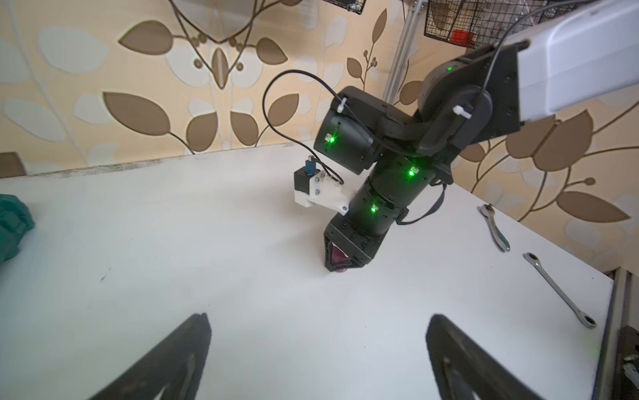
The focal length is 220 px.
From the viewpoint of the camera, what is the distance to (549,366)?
0.292 m

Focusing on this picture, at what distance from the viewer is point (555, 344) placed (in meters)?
0.317

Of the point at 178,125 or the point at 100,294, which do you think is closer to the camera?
the point at 100,294

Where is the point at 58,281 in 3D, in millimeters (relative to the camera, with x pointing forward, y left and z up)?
(266, 313, -93)

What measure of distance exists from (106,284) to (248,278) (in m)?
0.168

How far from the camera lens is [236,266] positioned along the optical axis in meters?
0.323

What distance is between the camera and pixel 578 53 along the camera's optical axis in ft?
0.500

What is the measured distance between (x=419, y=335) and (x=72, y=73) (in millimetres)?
651

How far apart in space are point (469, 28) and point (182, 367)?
0.707m

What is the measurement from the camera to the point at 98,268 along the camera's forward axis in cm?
28.6

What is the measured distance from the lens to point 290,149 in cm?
63.7

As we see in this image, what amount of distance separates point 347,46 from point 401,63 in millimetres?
243

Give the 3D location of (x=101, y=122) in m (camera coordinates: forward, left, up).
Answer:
(0.416, 0.408, 0.134)

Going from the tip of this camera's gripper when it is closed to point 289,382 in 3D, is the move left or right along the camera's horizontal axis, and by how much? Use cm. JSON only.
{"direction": "left", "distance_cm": 3.1}

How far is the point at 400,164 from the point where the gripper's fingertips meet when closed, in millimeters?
183

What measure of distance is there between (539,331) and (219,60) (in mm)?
727

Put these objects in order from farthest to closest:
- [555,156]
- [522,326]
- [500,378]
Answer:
[555,156], [522,326], [500,378]

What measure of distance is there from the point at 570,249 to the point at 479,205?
0.751 ft

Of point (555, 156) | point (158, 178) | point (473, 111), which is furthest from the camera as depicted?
point (555, 156)

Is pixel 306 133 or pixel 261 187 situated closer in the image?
pixel 261 187

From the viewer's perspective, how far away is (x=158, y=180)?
0.435 metres

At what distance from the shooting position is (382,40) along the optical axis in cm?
70.3

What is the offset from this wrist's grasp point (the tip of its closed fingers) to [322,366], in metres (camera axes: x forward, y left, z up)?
(0.153, -0.005, -0.125)

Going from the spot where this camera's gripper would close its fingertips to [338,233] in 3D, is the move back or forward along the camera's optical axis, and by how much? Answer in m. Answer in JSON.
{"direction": "forward", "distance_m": 0.194}

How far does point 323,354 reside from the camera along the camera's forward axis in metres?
0.257

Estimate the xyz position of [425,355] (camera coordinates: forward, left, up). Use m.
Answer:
(0.276, -0.133, -0.183)

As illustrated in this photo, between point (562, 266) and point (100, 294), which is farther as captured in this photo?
point (562, 266)
